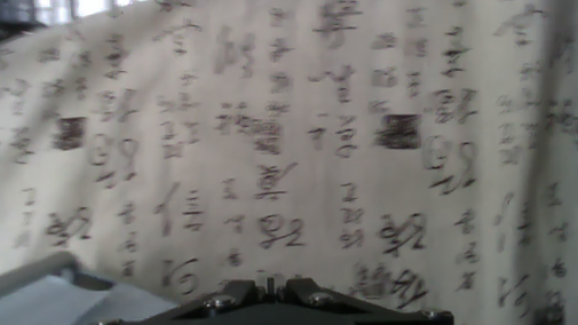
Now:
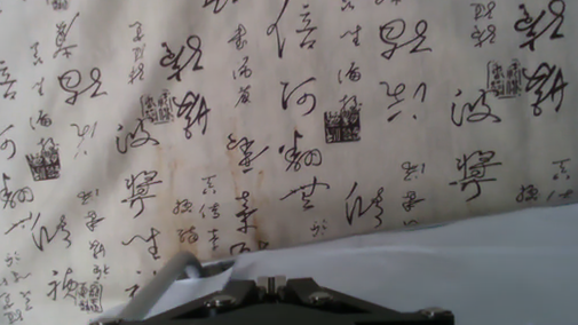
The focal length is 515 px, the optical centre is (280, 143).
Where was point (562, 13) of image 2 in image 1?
[419, 226]
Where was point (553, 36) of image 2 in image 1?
[411, 246]
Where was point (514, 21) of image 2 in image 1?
[377, 228]
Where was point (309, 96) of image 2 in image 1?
[186, 277]
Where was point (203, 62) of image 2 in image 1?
[87, 233]
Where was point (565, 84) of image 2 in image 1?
[422, 292]
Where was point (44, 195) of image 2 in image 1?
out of view
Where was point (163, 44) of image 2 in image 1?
[49, 213]
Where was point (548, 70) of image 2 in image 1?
[407, 277]
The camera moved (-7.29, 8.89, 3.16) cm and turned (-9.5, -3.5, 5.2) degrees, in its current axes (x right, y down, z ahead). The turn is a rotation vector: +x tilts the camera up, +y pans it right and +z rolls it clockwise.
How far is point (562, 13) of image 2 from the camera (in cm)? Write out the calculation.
Same point in image 1: (419, 226)
Lens distortion: small
Corrected for the turn = (419, 226) rotated by (9.5, 3.5, -5.2) degrees = (455, 126)
Shift in y = 126 − 13 = 113 px
Pixels from centre = 126 − 143 = -17 px
Depth = (focal length × move down − pixels from centre × move ahead) ÷ shift = (515 × 8.89 − (-17) × 3.16) ÷ 113 = (4578.35 − (-53.72)) ÷ 113 = 4632.07 ÷ 113 = 41.0 cm
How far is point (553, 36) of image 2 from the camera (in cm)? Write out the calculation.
Same point in image 1: (411, 246)
Lens distortion: small
Corrected for the turn = (411, 246) rotated by (9.5, 3.5, -5.2) degrees = (448, 147)
Shift in y = 147 − 36 = 111 px
Pixels from centre = 147 − 143 = 4 px
Depth = (focal length × move down − pixels from centre × move ahead) ÷ shift = (515 × 8.89 − 4 × 3.16) ÷ 111 = (4578.35 − 12.64) ÷ 111 = 4565.71 ÷ 111 = 41.1 cm
